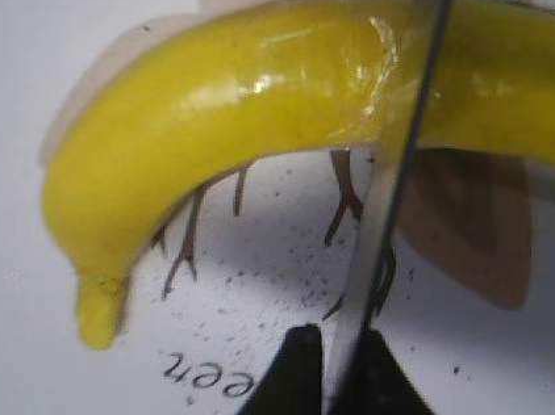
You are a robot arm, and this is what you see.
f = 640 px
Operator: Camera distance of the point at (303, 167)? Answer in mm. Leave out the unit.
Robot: 174
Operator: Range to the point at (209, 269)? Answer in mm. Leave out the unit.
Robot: 183
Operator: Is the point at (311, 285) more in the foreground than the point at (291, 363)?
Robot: No
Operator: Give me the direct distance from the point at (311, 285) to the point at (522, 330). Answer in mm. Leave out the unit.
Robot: 61
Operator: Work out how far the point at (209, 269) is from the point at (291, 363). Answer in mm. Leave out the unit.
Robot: 85
